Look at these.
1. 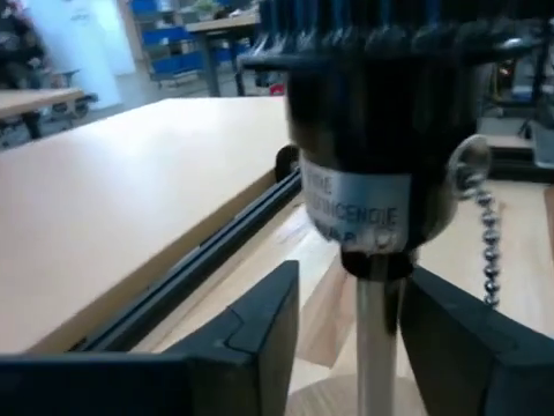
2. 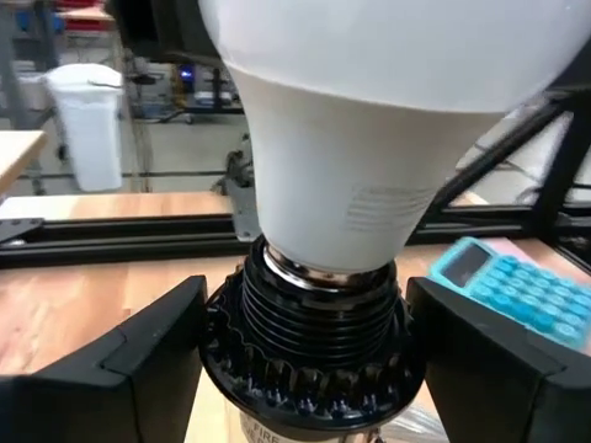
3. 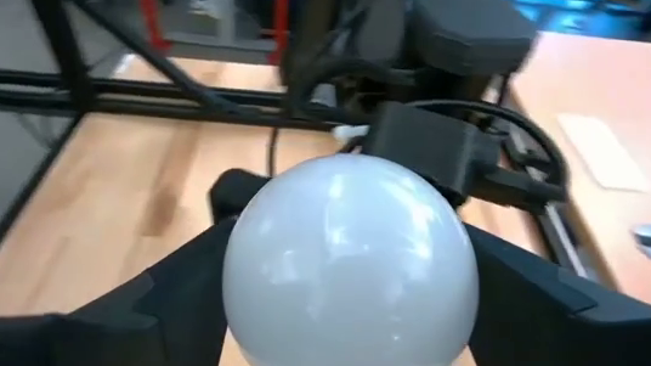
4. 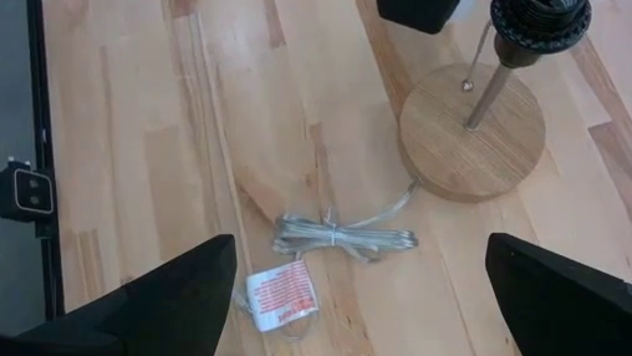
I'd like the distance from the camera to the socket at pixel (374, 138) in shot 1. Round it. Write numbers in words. Seven centimetres
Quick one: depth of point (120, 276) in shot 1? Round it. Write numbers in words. Thirty-eight centimetres
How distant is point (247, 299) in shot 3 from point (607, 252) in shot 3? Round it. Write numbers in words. Sixty-seven centimetres
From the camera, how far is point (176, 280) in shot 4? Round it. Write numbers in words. Eight centimetres
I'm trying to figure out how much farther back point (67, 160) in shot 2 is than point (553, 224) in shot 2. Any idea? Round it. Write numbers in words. One hundred eighty-eight centimetres
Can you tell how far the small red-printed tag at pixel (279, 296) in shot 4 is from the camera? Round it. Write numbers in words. Thirty-eight centimetres
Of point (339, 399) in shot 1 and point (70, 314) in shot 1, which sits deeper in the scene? Point (70, 314) in shot 1
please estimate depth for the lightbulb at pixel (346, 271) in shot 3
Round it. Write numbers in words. Eight centimetres
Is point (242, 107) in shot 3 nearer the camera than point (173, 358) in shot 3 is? No
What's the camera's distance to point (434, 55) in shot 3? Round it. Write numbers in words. Twenty centimetres
